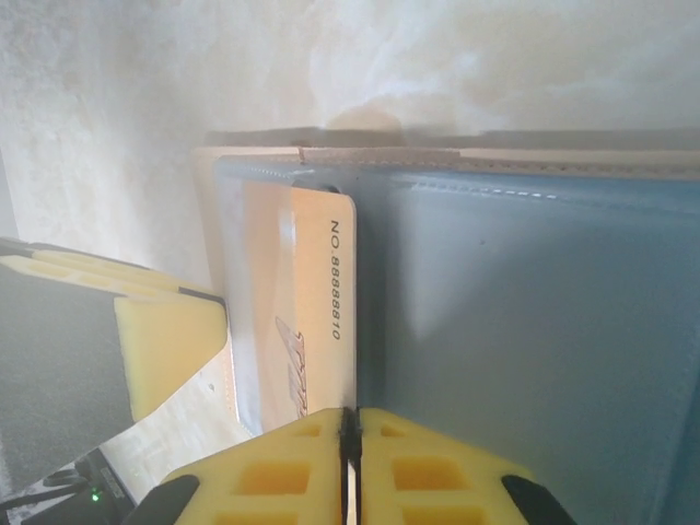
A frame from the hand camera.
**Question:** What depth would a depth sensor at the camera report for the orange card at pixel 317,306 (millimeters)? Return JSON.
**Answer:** {"result_mm": 100}

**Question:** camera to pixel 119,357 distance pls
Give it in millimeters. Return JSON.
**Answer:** {"result_mm": 113}

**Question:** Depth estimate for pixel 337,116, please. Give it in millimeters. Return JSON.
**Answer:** {"result_mm": 104}

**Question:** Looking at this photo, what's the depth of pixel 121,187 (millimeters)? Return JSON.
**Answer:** {"result_mm": 218}

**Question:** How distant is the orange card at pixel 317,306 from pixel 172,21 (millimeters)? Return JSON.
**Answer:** {"result_mm": 121}

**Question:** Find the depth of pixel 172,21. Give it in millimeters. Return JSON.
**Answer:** {"result_mm": 150}

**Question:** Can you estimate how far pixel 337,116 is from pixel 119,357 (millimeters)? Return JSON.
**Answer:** {"result_mm": 84}

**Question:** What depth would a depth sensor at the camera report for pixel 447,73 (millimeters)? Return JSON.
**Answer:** {"result_mm": 82}

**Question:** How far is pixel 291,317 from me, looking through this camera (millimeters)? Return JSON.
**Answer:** {"result_mm": 112}

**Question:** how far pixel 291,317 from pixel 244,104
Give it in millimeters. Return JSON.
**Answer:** {"result_mm": 67}

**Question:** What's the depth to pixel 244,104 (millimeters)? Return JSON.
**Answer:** {"result_mm": 130}

